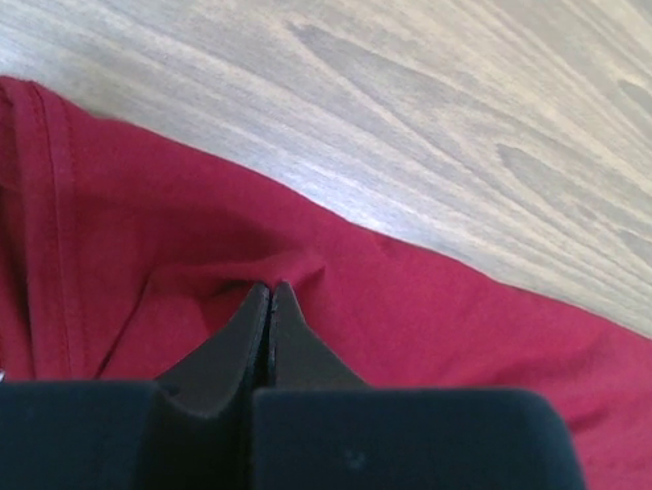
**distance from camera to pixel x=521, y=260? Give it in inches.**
Pixel x=521, y=260 sits about 11.2 in away.

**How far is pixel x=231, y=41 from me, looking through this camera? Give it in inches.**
About 7.4 in from the camera.

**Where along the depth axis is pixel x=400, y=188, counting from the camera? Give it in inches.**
9.4 in.

